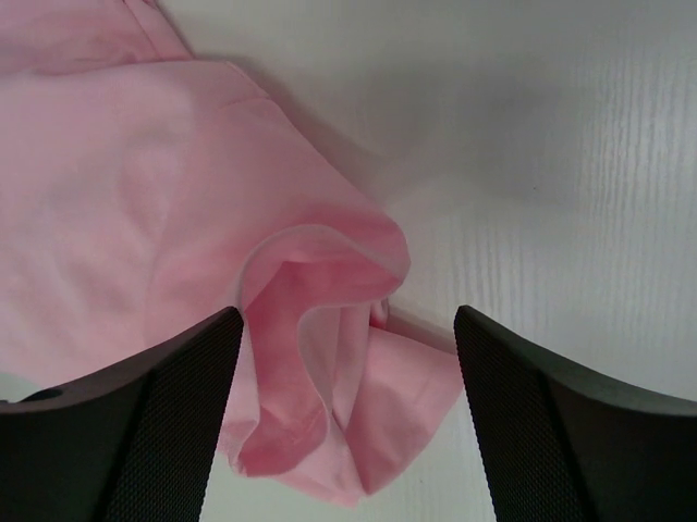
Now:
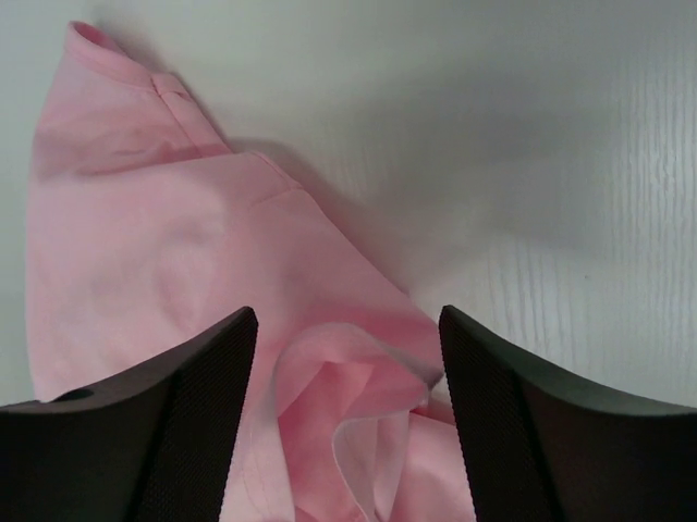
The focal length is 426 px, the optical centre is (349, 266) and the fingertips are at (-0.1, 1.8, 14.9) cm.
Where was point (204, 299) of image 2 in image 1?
[171, 201]
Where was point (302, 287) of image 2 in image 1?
[271, 188]
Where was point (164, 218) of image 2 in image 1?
[129, 119]
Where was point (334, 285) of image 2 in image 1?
[301, 187]
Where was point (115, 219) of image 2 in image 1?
[77, 122]
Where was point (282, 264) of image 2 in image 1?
[251, 165]
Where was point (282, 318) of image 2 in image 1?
[249, 216]
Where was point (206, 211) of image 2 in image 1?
[172, 113]
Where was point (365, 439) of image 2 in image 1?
[327, 337]
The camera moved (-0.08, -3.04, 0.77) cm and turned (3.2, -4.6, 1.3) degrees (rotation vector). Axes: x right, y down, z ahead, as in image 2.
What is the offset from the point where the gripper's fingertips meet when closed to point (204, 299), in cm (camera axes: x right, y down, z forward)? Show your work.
In image 1: (171, 201)
Lens distortion: small
With the camera's turn undone = (171, 201) rotated by (-3.2, 4.6, -1.3) degrees = (210, 230)
Parallax in y = 230 - 299 = -69 px
Pixels from centre = 230 - 266 = -36 px
Depth = (focal length · move down - pixels from centre · move ahead) / parallax = (426 · (-3.04) - (-36) · 0.77) / (-69) = (-1295.04 - (-27.72)) / (-69) = -1267.32 / (-69) = 18.4 cm
Right of the camera = (x - centre x) · depth / focal length = (204 - 349) · 18.4 / 426 = -6.3 cm
Down from the camera = (y - centre y) · depth / focal length = (299 - 266) · 18.4 / 426 = 1.4 cm
Offset = (right, down, depth) - fingertips = (-6.3, 1.4, 18.4) - (-0.1, 1.8, 14.9) = (-6.2, -0.4, 3.5) cm
Is that point where the fingertips would close? no
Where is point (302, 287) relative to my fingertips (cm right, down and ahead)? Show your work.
In image 1: (271, 188)
Lens distortion: small
With the camera's turn undone = (271, 188) rotated by (-3.2, 4.6, -1.3) degrees = (305, 214)
Parallax in y = 214 - 287 = -73 px
Pixels from centre = 214 - 266 = -52 px
Depth = (focal length · move down - pixels from centre · move ahead) / parallax = (426 · (-3.04) - (-52) · 0.77) / (-73) = (-1295.04 - (-40.04)) / (-73) = -1255 / (-73) = 17.2 cm
Right of the camera = (x - centre x) · depth / focal length = (302 - 349) · 17.2 / 426 = -1.9 cm
Down from the camera = (y - centre y) · depth / focal length = (287 - 266) · 17.2 / 426 = 0.8 cm
Offset = (right, down, depth) - fingertips = (-1.9, 0.8, 17.2) - (-0.1, 1.8, 14.9) = (-1.8, -1.0, 2.3) cm
Is that point where the fingertips would close? no
